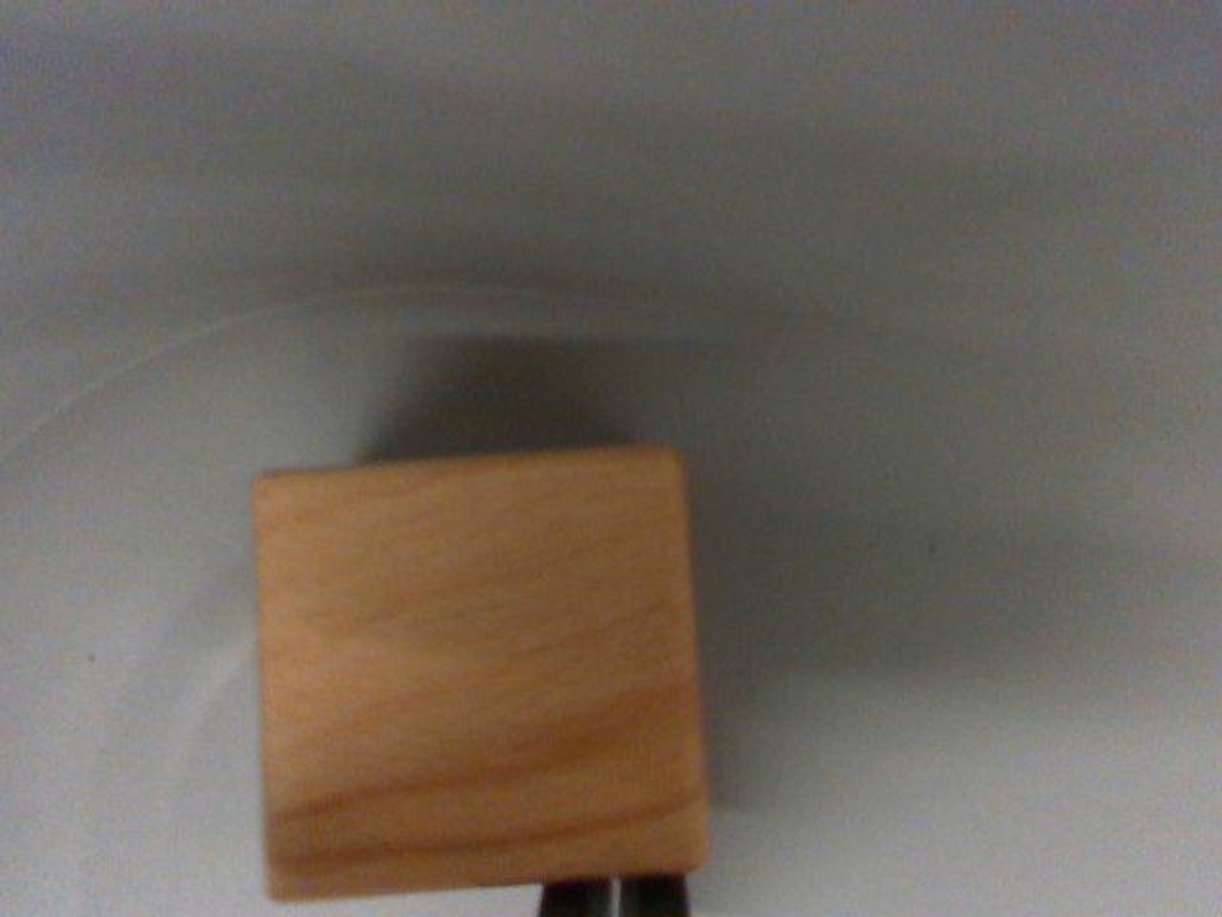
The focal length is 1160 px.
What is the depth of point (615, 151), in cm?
15.5
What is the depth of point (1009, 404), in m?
0.159
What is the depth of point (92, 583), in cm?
15.6
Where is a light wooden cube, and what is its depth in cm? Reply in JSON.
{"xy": [478, 629], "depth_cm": 11.6}
